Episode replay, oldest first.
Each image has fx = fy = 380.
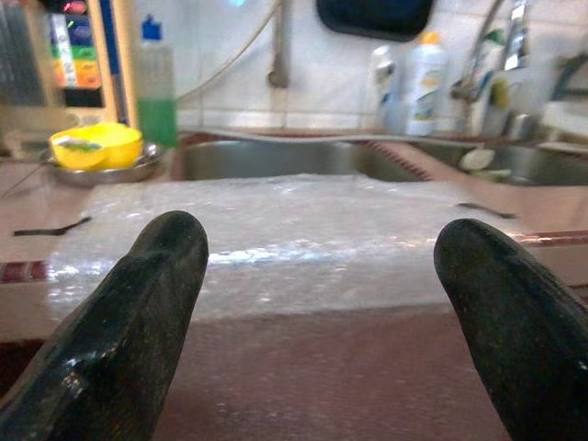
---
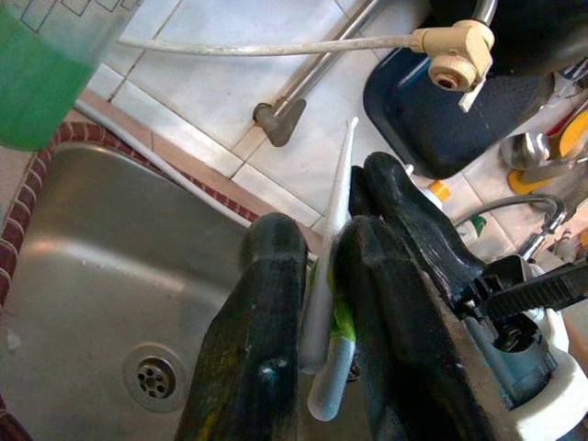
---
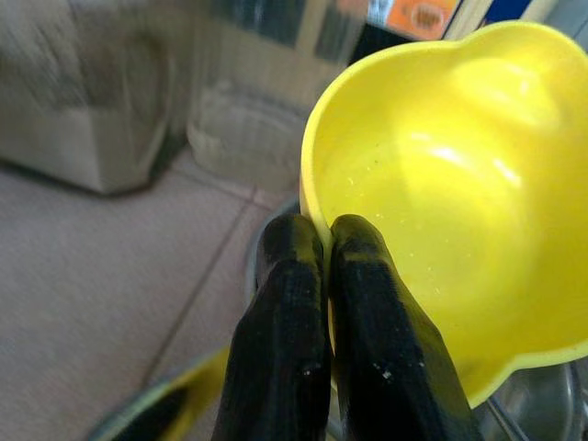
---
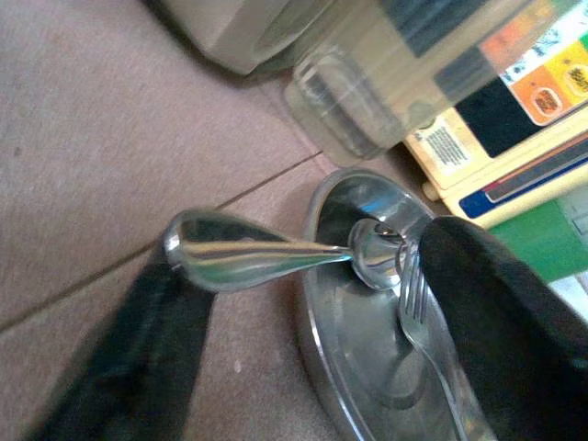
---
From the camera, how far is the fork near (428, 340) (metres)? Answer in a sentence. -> The z-distance from the camera to the fork near (428, 340) is 0.198 m.
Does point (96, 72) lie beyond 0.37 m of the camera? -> No.
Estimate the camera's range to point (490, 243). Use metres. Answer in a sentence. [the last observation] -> Looking through the camera, point (490, 243) is about 0.079 m away.
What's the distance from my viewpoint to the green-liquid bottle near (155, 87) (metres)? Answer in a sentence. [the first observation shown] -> The green-liquid bottle near (155, 87) is at a depth of 0.610 m.
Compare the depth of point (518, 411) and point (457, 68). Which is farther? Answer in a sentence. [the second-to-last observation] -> As for point (518, 411) and point (457, 68), the farther away is point (518, 411).
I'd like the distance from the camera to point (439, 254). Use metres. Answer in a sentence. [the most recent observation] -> Point (439, 254) has a depth from the camera of 0.093 m.
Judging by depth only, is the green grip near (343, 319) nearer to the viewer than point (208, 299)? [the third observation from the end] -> Yes.
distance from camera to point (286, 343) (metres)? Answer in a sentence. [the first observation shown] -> Measured from the camera, point (286, 343) is 0.406 m away.
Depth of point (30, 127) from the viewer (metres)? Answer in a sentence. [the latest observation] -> From the look of it, point (30, 127) is 0.121 m from the camera.
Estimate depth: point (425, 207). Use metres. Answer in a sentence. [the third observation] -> From where the picture was taken, point (425, 207) is about 0.153 m away.
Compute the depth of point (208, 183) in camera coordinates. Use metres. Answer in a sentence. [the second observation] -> From the look of it, point (208, 183) is 0.487 m from the camera.
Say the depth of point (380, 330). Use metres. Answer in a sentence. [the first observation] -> Point (380, 330) sits 0.410 m from the camera.
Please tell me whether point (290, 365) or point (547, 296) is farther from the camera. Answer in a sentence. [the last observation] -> Looking at point (290, 365) and point (547, 296), the one further back is point (290, 365).
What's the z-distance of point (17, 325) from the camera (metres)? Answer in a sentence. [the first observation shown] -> Point (17, 325) appears at a camera distance of 0.334 m.
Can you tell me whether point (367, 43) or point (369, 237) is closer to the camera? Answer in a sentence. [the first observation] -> For point (367, 43) versus point (369, 237), closer to the camera is point (369, 237).
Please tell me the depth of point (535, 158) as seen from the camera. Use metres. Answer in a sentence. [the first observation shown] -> Point (535, 158) appears at a camera distance of 0.917 m.
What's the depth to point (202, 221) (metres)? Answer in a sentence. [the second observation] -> Point (202, 221) sits 0.479 m from the camera.
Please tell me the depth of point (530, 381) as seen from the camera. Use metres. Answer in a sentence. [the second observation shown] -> Point (530, 381) has a depth from the camera of 0.127 m.
